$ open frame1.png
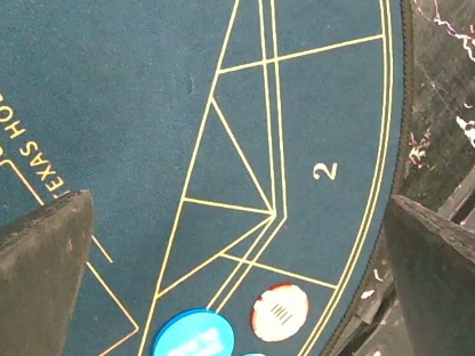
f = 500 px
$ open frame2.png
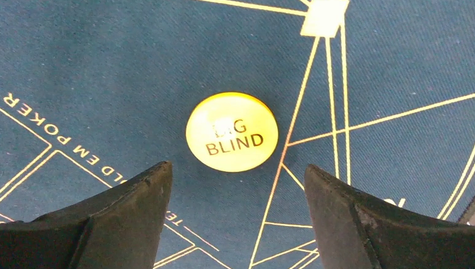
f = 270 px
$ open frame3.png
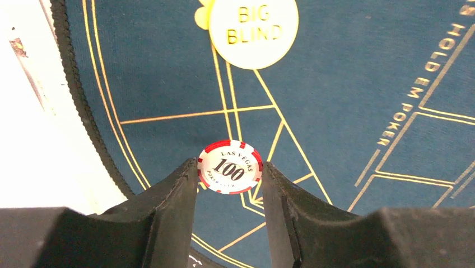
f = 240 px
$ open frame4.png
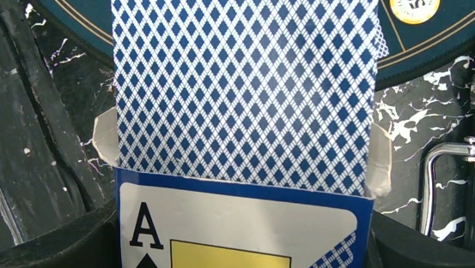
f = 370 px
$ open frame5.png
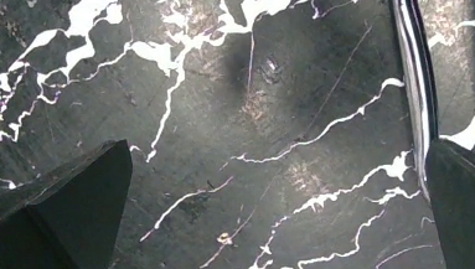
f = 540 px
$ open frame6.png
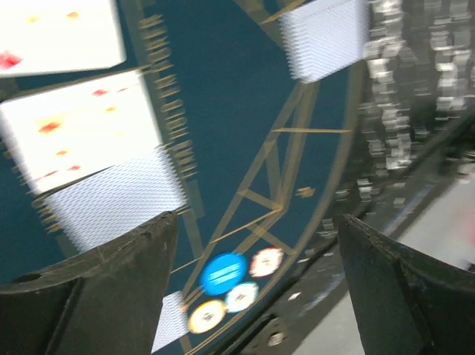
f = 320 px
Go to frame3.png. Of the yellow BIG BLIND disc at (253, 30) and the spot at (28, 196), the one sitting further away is the spot at (28, 196).
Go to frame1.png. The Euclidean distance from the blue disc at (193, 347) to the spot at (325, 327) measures 3.8 inches.
